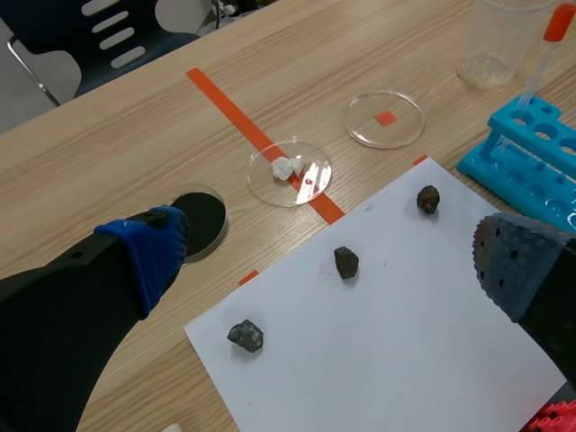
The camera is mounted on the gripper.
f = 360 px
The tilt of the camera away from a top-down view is 33°.
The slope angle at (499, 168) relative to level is 2°.
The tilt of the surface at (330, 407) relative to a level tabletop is 0°.
